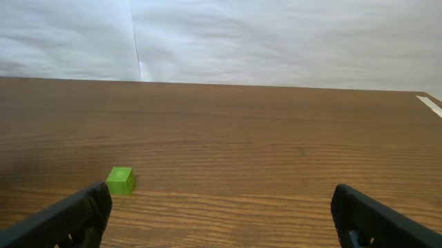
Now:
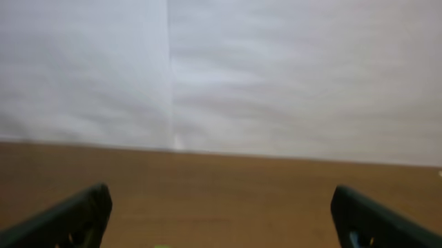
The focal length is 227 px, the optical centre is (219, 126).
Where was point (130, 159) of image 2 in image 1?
[89, 91]
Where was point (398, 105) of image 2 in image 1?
[388, 20]
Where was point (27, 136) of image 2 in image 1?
out of view
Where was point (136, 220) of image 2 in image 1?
[95, 148]
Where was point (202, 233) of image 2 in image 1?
[173, 157]
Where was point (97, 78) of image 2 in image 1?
out of view
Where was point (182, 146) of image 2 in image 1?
[150, 77]
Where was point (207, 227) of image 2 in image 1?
[178, 151]
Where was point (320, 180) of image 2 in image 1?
[300, 105]
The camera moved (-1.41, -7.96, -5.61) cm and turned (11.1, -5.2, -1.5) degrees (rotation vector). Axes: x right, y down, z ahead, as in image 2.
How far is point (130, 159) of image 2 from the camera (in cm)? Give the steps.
In image 1: (89, 91)
Lens distortion: small
With the camera's turn undone = (89, 91) rotated by (-11.1, 5.2, 1.5) degrees = (117, 133)
Shift in y = 133 − 159 = -26 px
Pixels from centre = 133 − 126 = 7 px
Depth = (focal length × move down − pixels from centre × move ahead) / shift = (227 × (-7.96) − 7 × (-5.61)) / (-26) = (-1806.92 − (-39.27)) / (-26) = -1767.65 / (-26) = 68.0 cm
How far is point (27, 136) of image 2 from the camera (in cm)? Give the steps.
In image 1: out of view, so can't triangulate
Estimated depth ≈ 77.6 cm
